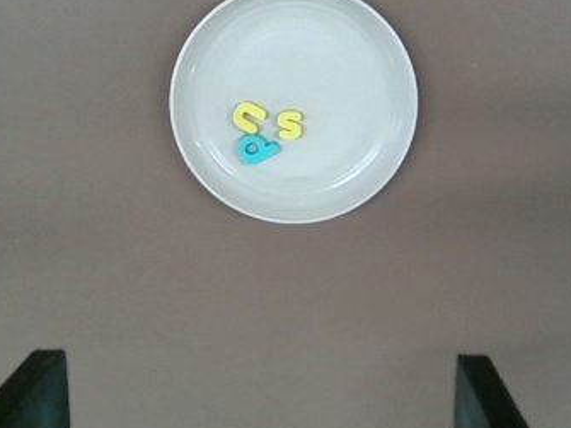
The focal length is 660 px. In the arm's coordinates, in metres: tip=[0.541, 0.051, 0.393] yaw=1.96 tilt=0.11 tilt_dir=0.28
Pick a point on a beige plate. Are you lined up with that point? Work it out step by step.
Beige plate: at (341, 58)
Spot straight below the gripper: (298, 97)
Error right in the picture ≈ 0.036 m
Error up in the picture ≈ 0.032 m
Picture right, in the arm's axes = (cos(yaw), sin(yaw)) = (cos(1.96), sin(1.96)) = (-0.379, 0.925)
Picture up, in the arm's axes = (-sin(yaw), cos(yaw)) = (-0.925, -0.379)
Move = error right · picture right + error up · picture up = 0.036 · (-0.379, 0.925) + 0.032 · (-0.925, -0.379) = (-0.043, 0.021) m
Target = tip + move = (0.541, 0.051) + (-0.043, 0.021) = (0.498, 0.072) m
Distance to move = √((-0.043)² + 0.021²) = 0.048 m
Lined up (within 0.02 m)? 0.048 ≥ 0.02, so no
